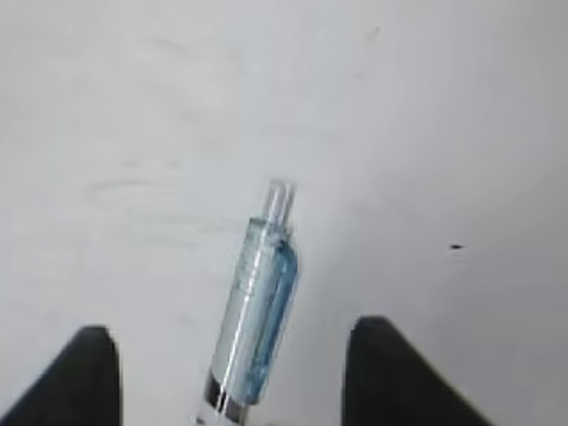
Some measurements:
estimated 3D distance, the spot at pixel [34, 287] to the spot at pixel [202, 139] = 0.057m
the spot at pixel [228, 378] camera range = 0.218m
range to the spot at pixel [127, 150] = 0.217m
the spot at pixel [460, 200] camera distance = 0.214m
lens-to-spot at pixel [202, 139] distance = 0.216m
